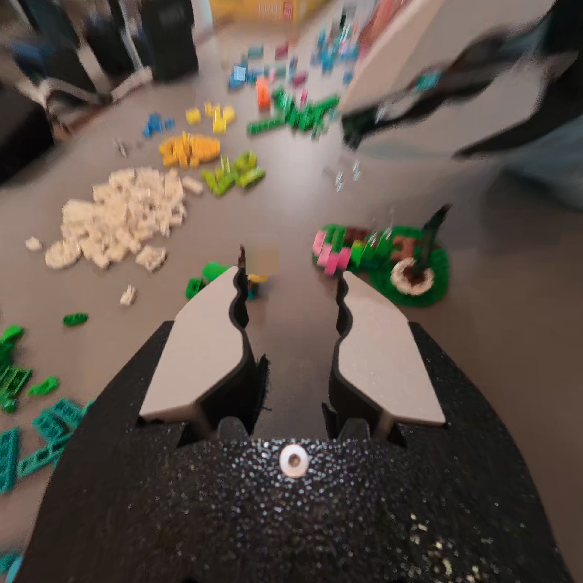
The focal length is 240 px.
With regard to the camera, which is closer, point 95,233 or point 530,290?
point 530,290

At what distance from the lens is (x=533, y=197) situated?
241 millimetres

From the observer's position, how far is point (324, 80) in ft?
1.187

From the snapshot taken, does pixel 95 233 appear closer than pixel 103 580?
No

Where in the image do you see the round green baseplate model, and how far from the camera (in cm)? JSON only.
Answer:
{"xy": [407, 261], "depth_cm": 18.6}

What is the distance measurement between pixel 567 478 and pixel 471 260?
5.85 inches

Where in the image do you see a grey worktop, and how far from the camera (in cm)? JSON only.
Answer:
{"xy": [293, 195], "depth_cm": 25.0}

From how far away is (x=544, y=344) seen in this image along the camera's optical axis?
0.568 ft

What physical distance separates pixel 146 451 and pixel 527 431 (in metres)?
0.205

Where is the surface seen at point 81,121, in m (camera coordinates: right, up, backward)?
(-0.278, 0.225, -0.324)

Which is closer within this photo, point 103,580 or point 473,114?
point 103,580

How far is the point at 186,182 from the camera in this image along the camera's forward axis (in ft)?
0.830

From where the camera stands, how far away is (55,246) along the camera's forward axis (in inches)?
8.61

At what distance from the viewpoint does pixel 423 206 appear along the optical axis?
239 millimetres

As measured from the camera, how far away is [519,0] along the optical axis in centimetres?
8.9

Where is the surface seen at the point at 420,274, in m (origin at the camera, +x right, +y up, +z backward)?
(0.092, 0.012, -0.175)

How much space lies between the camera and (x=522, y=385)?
0.161m

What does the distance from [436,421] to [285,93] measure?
0.424 meters

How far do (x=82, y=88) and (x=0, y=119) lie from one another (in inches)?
5.33
